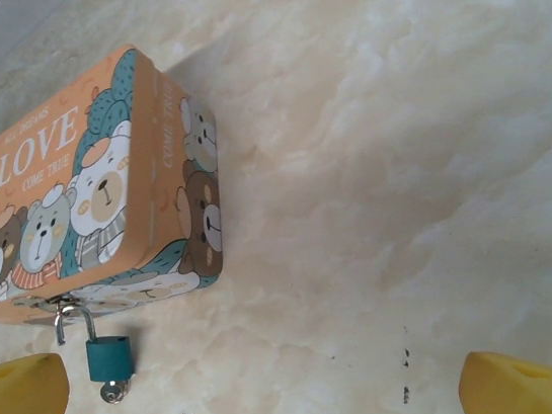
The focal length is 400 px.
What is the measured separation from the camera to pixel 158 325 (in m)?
0.237

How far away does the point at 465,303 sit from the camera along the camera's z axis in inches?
6.18

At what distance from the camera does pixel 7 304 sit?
0.208m

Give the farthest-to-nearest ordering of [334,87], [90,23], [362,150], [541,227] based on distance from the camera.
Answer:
1. [90,23]
2. [334,87]
3. [362,150]
4. [541,227]

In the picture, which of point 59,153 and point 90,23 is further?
point 90,23

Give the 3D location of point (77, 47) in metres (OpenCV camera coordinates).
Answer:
(-0.217, -0.175, 0.431)

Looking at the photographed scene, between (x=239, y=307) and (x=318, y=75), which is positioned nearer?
(x=239, y=307)

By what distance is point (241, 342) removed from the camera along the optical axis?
203 mm

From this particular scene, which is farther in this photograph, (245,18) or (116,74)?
(245,18)

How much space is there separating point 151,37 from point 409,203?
0.931 feet

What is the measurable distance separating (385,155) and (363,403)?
11.3 centimetres

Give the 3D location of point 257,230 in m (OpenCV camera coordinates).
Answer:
(-0.010, 0.013, 0.222)

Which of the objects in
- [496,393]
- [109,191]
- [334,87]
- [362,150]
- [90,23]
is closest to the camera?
[496,393]

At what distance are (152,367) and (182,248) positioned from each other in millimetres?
83

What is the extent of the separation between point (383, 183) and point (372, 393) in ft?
0.308

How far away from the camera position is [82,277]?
18.1cm

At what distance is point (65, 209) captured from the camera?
0.197 m

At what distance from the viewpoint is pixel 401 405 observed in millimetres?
156

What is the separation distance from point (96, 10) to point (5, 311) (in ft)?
1.163

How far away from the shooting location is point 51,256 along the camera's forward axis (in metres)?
0.189

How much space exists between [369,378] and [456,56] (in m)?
0.154

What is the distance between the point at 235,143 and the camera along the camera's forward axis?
255 mm

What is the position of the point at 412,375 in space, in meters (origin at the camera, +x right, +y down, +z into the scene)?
(0.055, 0.067, 0.157)
